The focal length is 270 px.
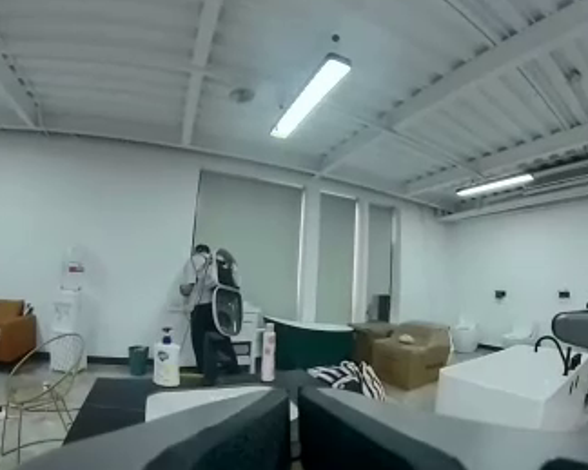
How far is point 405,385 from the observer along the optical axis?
8.473 feet

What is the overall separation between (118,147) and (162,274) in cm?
168.3

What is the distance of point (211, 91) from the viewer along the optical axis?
95.45 inches

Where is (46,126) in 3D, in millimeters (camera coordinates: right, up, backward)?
(-2895, 1320, -2442)

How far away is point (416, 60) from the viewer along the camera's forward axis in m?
1.883

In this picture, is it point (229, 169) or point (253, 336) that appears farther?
point (229, 169)

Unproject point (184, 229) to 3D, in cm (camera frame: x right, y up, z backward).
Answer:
(-135.5, 7.3, -323.7)

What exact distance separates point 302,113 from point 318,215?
6.485ft

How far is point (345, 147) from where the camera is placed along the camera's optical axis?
131.16 inches

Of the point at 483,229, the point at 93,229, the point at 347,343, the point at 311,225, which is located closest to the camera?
the point at 93,229

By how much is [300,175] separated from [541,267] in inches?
163.13

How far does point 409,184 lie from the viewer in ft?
14.273

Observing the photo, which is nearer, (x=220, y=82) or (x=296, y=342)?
(x=220, y=82)

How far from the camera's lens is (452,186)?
14.057ft

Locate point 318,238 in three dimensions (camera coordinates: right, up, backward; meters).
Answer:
(0.367, -0.054, -4.070)

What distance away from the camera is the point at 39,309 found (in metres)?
2.353

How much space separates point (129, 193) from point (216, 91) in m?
1.616

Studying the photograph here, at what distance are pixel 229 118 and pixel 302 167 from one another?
1232 millimetres

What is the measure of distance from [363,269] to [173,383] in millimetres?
3803

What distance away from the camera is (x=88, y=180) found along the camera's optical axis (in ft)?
9.121

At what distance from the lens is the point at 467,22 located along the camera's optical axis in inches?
55.91

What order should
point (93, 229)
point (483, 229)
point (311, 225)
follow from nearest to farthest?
point (93, 229)
point (311, 225)
point (483, 229)
